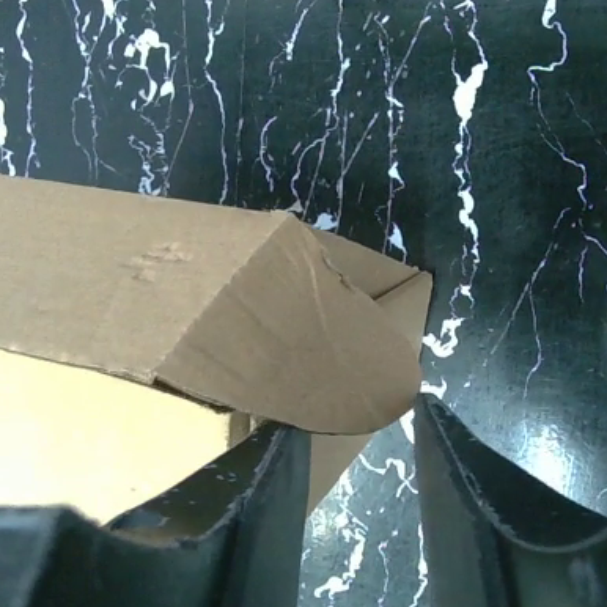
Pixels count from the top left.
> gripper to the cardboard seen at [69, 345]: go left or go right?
Left
